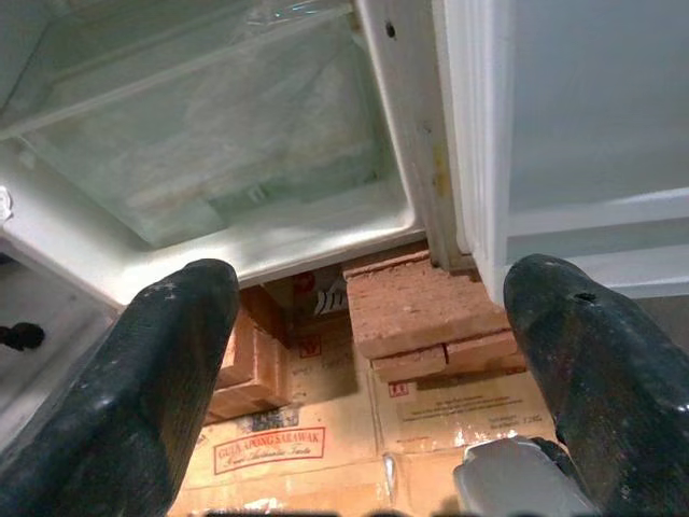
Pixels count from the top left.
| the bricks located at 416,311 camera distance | 51.5 cm |
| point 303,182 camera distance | 55.8 cm |
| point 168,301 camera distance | 7.2 cm |
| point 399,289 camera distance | 53.5 cm |
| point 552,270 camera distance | 8.5 cm |
